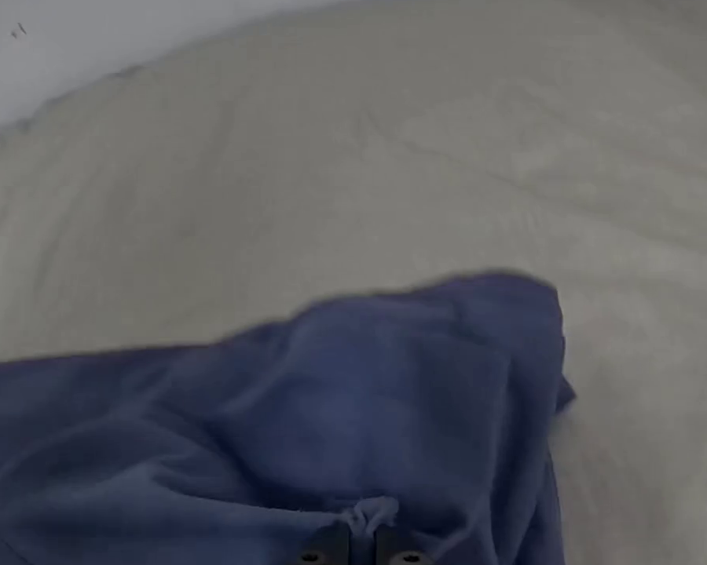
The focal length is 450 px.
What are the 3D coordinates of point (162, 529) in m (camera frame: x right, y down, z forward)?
(-0.065, 0.080, 0.124)

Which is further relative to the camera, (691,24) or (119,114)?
(119,114)

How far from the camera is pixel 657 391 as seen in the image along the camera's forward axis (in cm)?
15.0

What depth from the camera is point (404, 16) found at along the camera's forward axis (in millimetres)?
606

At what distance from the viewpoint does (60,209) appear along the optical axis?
0.401 metres

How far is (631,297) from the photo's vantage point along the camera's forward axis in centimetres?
18.2

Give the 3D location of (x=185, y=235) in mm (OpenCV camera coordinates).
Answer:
(-117, -34, 298)

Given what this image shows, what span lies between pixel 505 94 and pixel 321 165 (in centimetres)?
16.4

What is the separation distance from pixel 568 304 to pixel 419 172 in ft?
0.445

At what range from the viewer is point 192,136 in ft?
1.390

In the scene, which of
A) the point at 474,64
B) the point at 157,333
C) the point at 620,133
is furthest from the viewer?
the point at 474,64

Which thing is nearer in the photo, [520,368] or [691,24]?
[520,368]

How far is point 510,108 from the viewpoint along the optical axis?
319 millimetres

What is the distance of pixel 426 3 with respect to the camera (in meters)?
0.654

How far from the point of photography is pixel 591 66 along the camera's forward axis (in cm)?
35.4

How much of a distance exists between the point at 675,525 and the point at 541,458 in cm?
6.2

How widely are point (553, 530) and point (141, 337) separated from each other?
0.229 meters

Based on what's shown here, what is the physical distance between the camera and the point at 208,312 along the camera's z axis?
0.787 ft

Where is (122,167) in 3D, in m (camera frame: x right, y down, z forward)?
(-0.240, -0.125, 0.422)

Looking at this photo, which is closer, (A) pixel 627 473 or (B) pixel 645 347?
(A) pixel 627 473

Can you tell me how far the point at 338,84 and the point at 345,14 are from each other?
0.390m

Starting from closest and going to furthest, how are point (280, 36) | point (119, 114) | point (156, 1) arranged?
1. point (119, 114)
2. point (280, 36)
3. point (156, 1)

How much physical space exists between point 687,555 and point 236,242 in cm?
28.2
